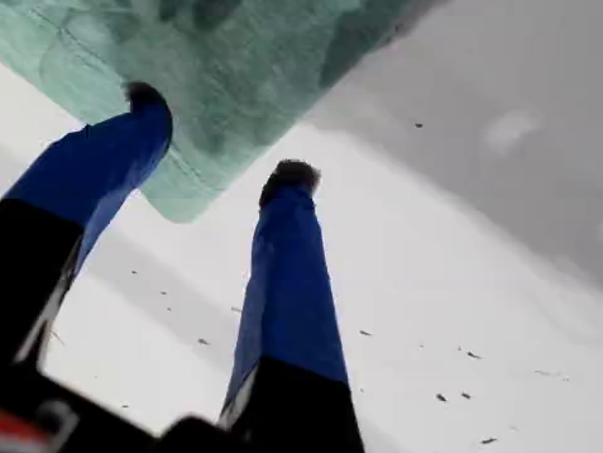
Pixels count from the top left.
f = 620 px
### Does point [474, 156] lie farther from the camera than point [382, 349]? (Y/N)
N

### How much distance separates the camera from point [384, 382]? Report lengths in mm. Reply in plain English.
Point [384, 382] sits about 223 mm away.

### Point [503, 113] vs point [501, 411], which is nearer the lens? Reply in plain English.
That's point [503, 113].

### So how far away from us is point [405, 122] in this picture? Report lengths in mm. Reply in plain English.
I'd estimate 162 mm.

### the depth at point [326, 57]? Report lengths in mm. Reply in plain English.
It's about 152 mm away.

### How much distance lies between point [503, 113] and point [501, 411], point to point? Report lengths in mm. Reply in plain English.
109 mm

